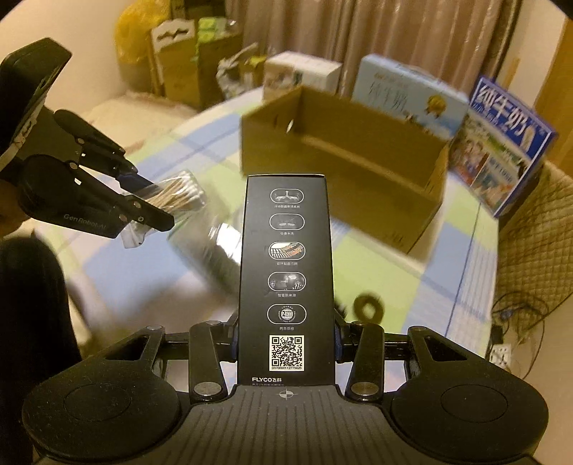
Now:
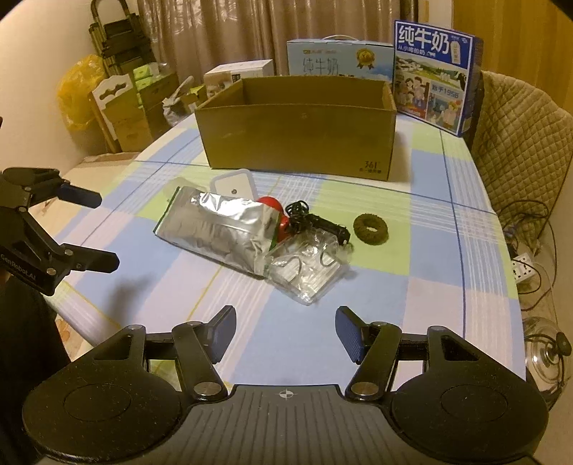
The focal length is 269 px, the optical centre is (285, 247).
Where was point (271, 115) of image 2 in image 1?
[317, 156]
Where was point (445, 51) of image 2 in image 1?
[518, 132]
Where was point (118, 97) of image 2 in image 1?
[175, 43]
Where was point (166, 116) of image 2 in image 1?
[218, 77]
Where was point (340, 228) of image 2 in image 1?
[339, 306]
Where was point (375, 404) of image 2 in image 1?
on the gripper
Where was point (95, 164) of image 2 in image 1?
[135, 102]
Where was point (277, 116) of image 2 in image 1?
[323, 159]
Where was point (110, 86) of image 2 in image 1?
[172, 29]
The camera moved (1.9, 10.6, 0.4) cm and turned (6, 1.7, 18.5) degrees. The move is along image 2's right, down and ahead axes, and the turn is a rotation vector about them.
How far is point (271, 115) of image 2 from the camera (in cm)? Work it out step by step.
Match in image 1: (317, 156)
Lens distortion: too large to triangulate
Depth ~ 38.2 cm
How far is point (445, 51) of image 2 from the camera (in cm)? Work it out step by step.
Match in image 1: (518, 132)
Lens distortion: too large to triangulate
Depth ~ 41.6 cm
